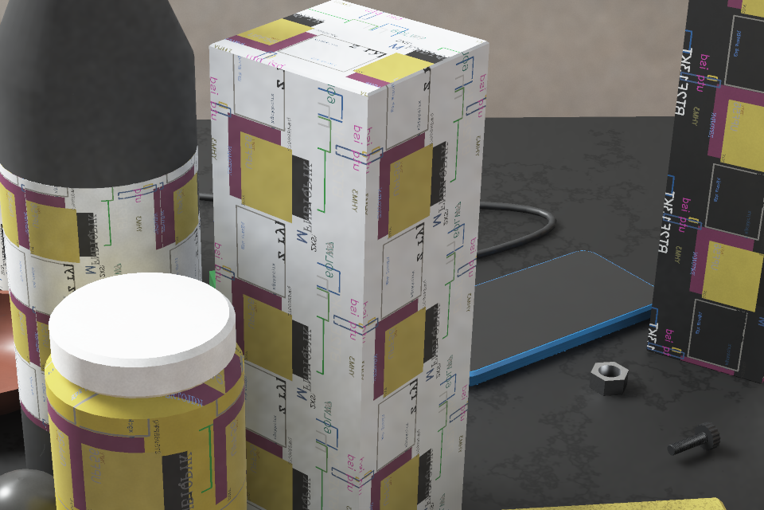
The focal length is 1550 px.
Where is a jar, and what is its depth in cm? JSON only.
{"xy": [146, 397], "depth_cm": 50.2}
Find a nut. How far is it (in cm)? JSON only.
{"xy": [609, 378], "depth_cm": 72.2}
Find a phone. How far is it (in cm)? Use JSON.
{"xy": [551, 311], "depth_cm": 77.7}
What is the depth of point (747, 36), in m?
0.672
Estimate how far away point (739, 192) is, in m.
0.703
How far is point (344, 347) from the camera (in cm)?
54.9
